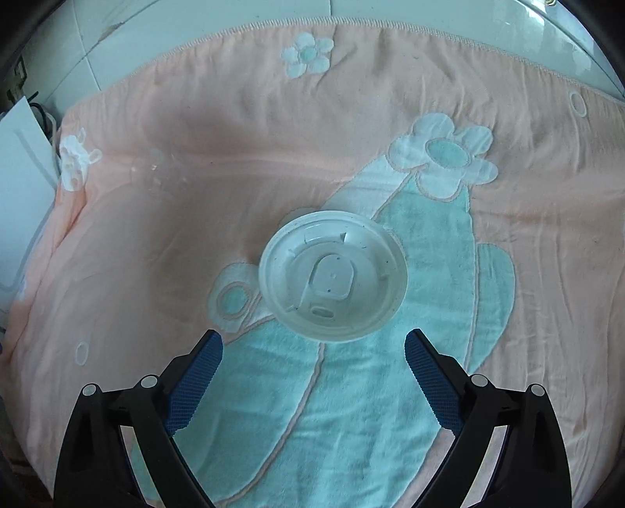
Who's closer to the camera, the white plastic lid at <333, 274> or the pink blanket at <187, 163>? -> the white plastic lid
What would you say the width of the white plastic lid at <333, 274> is? -> 9.8 centimeters
Please estimate how far the pink blanket at <187, 163> lies from the white plastic lid at <333, 274>. -> 20.0 centimeters
